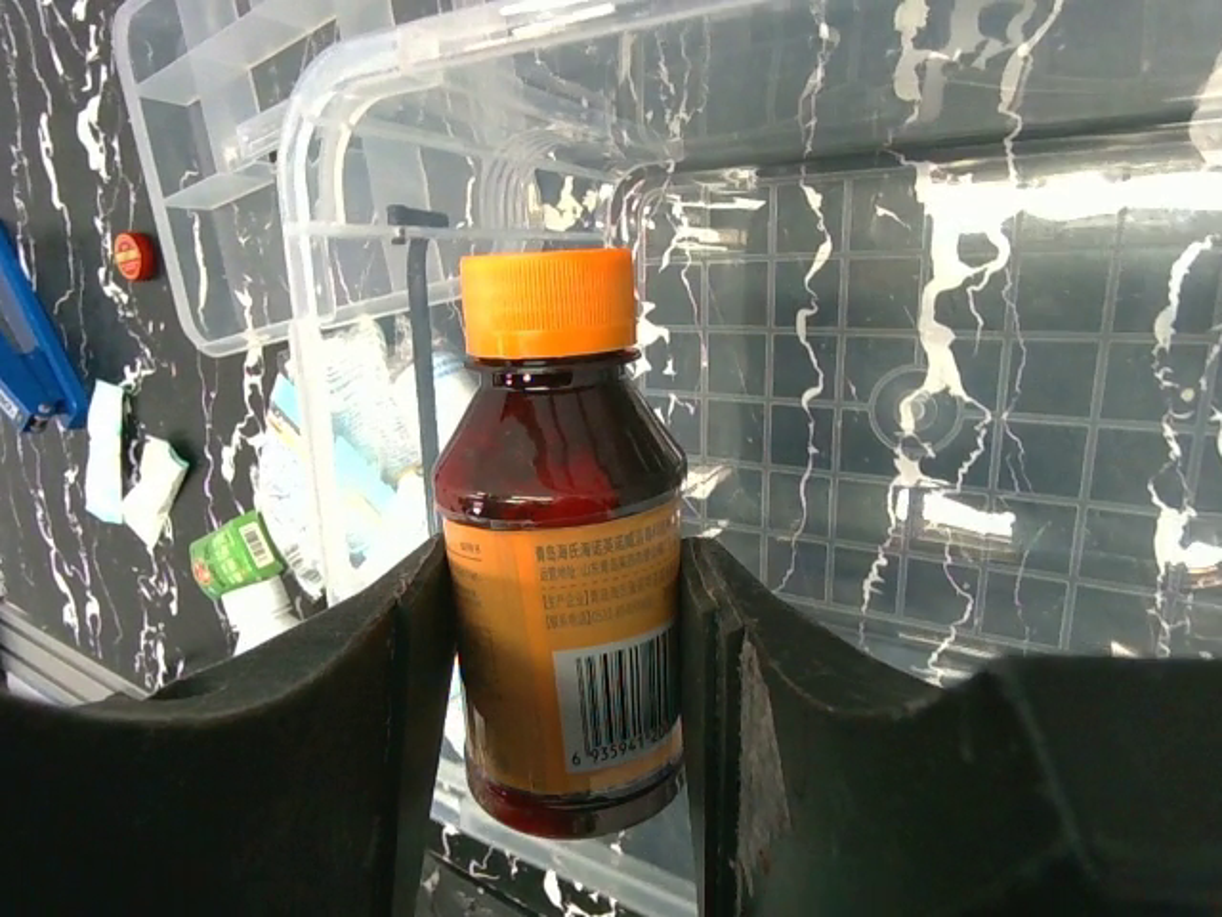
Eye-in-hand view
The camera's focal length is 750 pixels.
From the image, estimate how long the small bottle at (x=562, y=472) really is.
a. 201 millimeters
b. 96 millimeters
Answer:
b
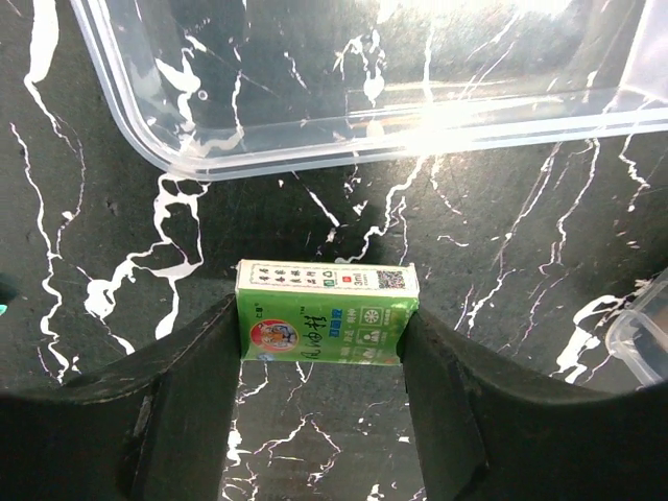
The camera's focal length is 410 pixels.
From the image, estimate how long the green wind oil carton really is.
a. 54 millimeters
b. 292 millimeters
c. 94 millimeters
d. 166 millimeters
Answer:
a
